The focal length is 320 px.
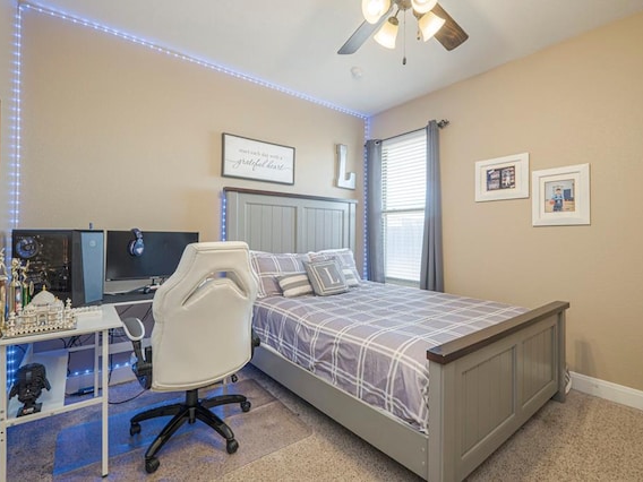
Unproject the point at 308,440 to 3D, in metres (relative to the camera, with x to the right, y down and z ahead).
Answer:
(-0.07, 1.18, 1.88)

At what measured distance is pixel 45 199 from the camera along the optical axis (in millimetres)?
2488

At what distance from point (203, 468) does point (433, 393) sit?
1248 mm

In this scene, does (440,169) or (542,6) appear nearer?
(542,6)

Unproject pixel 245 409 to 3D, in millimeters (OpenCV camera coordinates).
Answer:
(-518, 1150, 2186)

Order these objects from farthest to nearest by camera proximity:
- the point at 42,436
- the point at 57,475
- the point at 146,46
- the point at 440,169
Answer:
the point at 440,169, the point at 146,46, the point at 42,436, the point at 57,475

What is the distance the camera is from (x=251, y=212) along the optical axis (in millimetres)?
3375

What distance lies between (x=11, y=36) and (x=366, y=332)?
315cm

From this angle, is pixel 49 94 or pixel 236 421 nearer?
pixel 236 421

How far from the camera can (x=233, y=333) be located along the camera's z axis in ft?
5.95

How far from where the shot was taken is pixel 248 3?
235 cm

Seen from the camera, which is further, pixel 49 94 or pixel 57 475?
pixel 49 94

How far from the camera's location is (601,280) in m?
2.43

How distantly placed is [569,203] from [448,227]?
3.70ft

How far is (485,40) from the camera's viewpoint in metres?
2.64

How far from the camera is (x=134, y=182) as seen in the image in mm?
2829

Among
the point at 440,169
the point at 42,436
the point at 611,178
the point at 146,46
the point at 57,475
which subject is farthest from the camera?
the point at 440,169

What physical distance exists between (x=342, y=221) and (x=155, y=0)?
9.01 feet

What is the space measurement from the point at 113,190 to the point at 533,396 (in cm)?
349

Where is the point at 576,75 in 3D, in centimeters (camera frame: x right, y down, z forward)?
(213, -138, 255)

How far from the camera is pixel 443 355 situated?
1.30 meters

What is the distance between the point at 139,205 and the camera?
2.86 metres

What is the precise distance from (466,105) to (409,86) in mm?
674
